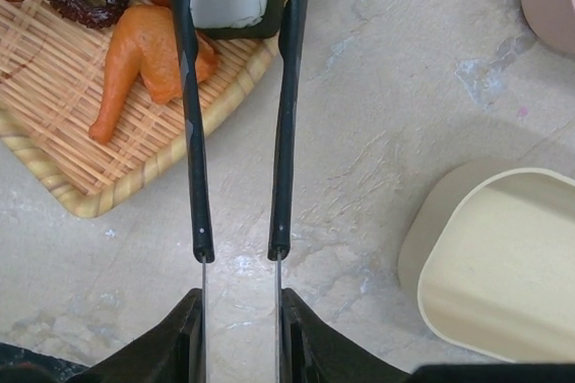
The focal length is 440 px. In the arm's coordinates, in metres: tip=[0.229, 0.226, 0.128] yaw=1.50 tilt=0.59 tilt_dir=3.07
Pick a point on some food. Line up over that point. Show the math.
Food: pixel (142, 48)
Where the gripper would land: (243, 231)
Error right in the picture ≈ -0.047 m
Error up in the picture ≈ 0.095 m
Picture right, in the arm's axes = (cos(yaw), sin(yaw)) = (cos(1.50), sin(1.50)) = (0.071, 0.997)
Picture up, in the arm's axes = (-sin(yaw), cos(yaw)) = (-0.997, 0.071)
Move = error right × picture right + error up × picture up = -0.047 × (0.071, 0.997) + 0.095 × (-0.997, 0.071) = (-0.098, -0.040) m
Target = tip + move = (0.229, 0.226) + (-0.098, -0.040) = (0.131, 0.186) m
Length of the move = √((-0.098)² + (-0.040)²) = 0.106 m
Already lined up (within 0.02 m)? 0.106 ≥ 0.02, so no
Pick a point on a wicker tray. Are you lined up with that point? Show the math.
Wicker tray: pixel (19, 58)
Where the gripper would land: (243, 231)
Error right in the picture ≈ -0.110 m
Error up in the picture ≈ 0.093 m
Picture right, in the arm's axes = (cos(yaw), sin(yaw)) = (cos(1.50), sin(1.50)) = (0.071, 0.997)
Picture up, in the arm's axes = (-sin(yaw), cos(yaw)) = (-0.997, 0.071)
Move = error right × picture right + error up × picture up = -0.110 × (0.071, 0.997) + 0.093 × (-0.997, 0.071) = (-0.101, -0.103) m
Target = tip + move = (0.229, 0.226) + (-0.101, -0.103) = (0.128, 0.123) m
Length of the move = √((-0.101)² + (-0.103)²) = 0.144 m
Lined up (within 0.02 m)? 0.144 ≥ 0.02, so no
